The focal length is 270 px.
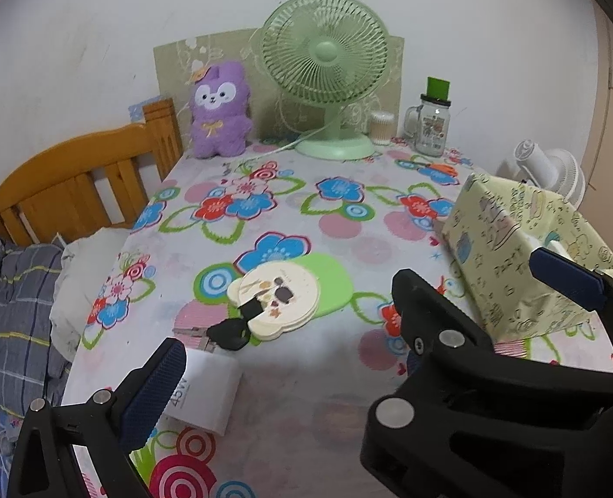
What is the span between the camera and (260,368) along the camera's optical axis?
191 mm

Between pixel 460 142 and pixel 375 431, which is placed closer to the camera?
pixel 375 431

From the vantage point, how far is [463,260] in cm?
25.8

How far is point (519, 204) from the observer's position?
253 millimetres

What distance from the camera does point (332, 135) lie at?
523 millimetres

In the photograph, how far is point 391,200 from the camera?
15.02 inches

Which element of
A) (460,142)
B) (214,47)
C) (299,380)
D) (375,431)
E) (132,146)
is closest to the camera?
(375,431)

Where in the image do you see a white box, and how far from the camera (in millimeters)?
(205, 395), 147 millimeters

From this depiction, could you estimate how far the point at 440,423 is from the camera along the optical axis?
0.039 metres

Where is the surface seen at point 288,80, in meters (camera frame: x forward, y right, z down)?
(0.380, -0.027, -0.280)

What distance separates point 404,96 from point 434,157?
0.632ft

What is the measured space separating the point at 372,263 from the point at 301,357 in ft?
0.427

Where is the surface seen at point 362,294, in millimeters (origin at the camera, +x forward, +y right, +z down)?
(248, 54, 43)

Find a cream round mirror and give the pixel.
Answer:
(277, 298)

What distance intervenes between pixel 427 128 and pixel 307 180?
322mm

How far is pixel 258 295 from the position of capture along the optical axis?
22.5 cm

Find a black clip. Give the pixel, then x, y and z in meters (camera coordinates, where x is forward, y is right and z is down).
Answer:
(229, 335), at (0.205, -0.063, 0.070)

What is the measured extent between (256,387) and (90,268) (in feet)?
1.294

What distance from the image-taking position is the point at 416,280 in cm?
9.1

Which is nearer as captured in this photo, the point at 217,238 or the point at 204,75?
the point at 217,238
